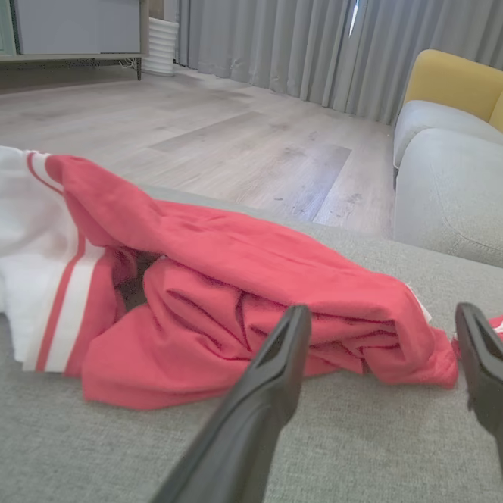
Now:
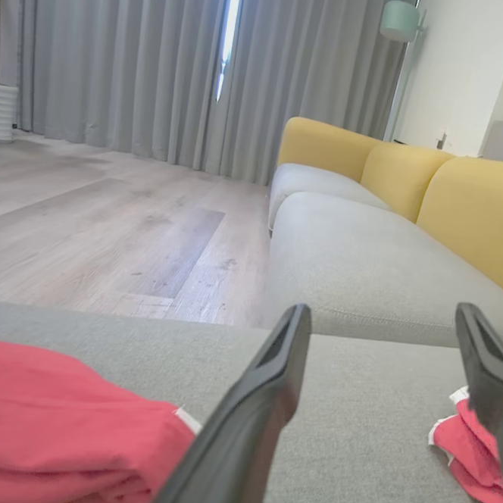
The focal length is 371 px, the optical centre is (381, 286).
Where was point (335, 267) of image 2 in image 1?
[479, 202]
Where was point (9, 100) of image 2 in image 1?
[171, 35]
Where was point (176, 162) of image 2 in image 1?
[307, 98]
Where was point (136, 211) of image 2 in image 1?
[275, 143]
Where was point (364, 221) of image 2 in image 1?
[501, 161]
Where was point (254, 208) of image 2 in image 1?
[377, 147]
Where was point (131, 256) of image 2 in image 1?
[273, 183]
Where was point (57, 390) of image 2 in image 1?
[305, 254]
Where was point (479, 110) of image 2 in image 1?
out of view
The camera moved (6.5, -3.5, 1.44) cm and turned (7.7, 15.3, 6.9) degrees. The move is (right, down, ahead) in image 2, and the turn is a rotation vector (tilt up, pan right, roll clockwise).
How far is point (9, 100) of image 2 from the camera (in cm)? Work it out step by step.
In image 1: (171, 35)
Lens distortion: too large to triangulate
Depth by eye: about 221.3 cm
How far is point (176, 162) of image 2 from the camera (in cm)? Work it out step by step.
In image 1: (307, 98)
Lens distortion: small
With the camera's turn undone = (307, 98) rotated by (-7.7, -15.3, -6.9) degrees = (182, 158)
Disparity in x = 182 - 176 = 6 px, too small to triangulate
Depth by eye: about 320.3 cm
